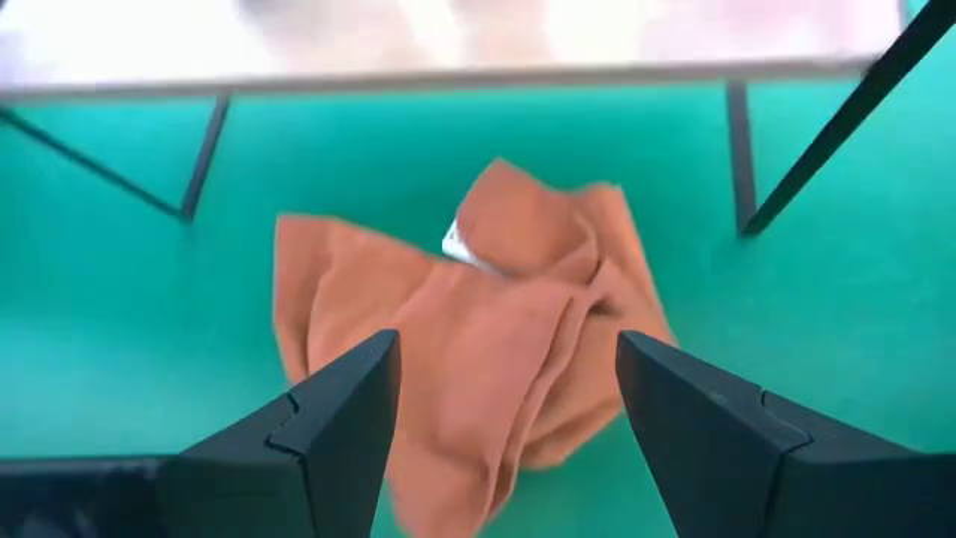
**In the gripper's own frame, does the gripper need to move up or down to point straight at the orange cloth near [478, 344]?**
down

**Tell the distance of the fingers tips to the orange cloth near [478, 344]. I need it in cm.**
15.8 centimetres

